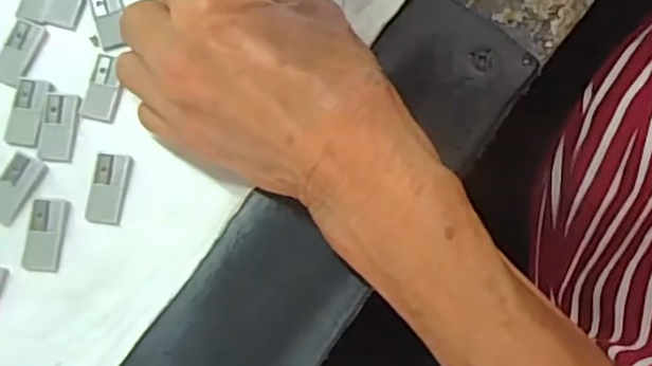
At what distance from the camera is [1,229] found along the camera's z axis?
0.806 ft

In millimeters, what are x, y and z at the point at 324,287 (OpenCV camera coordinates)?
(-1, 38, 228)

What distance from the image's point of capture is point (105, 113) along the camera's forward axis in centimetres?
25.7

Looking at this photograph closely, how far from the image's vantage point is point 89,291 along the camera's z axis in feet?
0.782

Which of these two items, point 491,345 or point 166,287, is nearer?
point 491,345

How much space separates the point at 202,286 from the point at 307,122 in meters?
0.077

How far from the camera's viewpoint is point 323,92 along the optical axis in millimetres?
191

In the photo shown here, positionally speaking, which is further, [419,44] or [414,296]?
[419,44]

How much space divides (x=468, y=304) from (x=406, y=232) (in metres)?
0.029

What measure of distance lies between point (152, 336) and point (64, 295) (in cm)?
4.4

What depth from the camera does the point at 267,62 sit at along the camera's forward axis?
0.191m

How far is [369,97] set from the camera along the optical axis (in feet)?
0.635

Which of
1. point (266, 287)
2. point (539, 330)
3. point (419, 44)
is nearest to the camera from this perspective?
point (539, 330)

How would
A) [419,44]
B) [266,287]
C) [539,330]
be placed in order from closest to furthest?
[539,330] → [266,287] → [419,44]

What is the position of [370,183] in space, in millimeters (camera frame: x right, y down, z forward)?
(14, 0, 195)

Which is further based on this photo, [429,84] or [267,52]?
[429,84]

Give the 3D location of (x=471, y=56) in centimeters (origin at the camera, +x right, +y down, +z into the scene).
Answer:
(5.8, -5.1, 25.0)

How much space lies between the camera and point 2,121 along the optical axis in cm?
25.6

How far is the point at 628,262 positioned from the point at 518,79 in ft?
0.270

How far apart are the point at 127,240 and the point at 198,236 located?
0.029 m

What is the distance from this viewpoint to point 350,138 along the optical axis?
192 millimetres

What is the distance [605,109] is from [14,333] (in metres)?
0.271

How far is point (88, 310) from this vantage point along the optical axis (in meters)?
0.236
